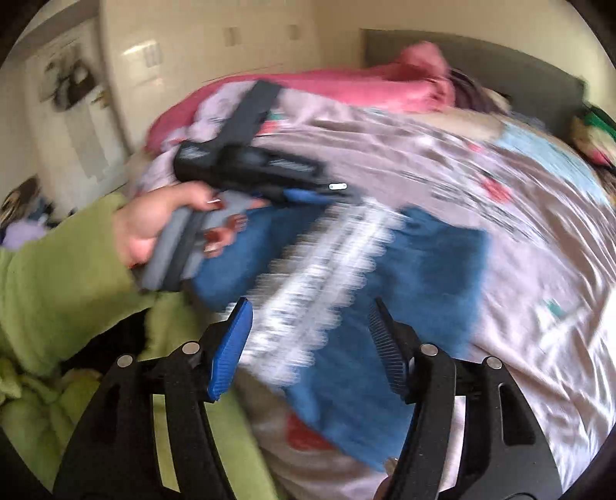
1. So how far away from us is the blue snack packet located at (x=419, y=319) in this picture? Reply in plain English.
There isn't a blue snack packet in this view.
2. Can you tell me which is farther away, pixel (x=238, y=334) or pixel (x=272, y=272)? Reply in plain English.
It would be pixel (x=272, y=272).
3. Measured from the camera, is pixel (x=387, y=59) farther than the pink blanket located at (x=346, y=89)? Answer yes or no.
Yes
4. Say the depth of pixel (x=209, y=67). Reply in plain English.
About 63.2 in.
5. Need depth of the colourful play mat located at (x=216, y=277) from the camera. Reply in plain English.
I can't see the colourful play mat here.
